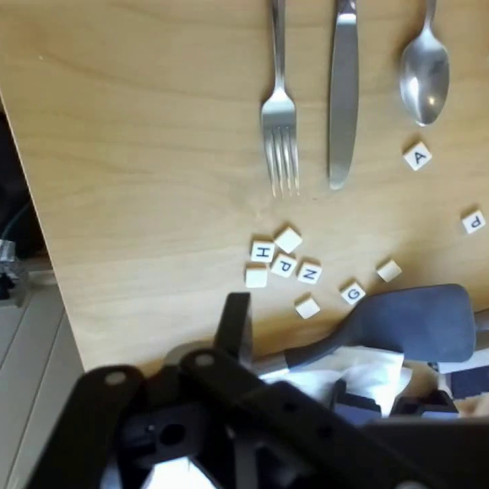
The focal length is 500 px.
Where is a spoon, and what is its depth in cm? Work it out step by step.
Pixel: (424, 66)
Edge pixels: (400, 63), (448, 63)
Size in the image = 448 - 400 = 48 px
Actual size ≈ 3.8 cm
Depth = focal length * actual size / size in the image = 500 * 3.8 / 48 = 39.6 cm
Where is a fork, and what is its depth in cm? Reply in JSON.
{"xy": [277, 111], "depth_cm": 38.3}
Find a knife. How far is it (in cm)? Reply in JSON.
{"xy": [343, 72], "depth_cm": 37.7}
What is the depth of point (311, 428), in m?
0.086
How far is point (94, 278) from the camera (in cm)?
43.3
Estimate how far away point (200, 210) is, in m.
0.419
